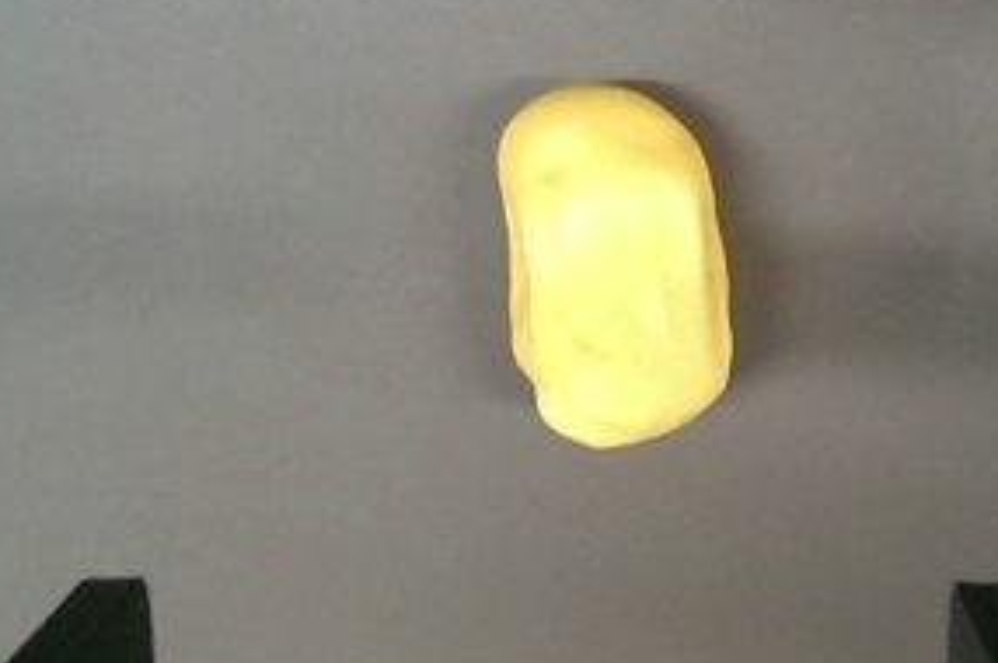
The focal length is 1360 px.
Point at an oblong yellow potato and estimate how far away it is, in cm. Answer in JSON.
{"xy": [622, 343], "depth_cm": 31.2}
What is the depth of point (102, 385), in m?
0.380
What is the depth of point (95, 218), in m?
0.372
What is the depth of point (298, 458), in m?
0.380
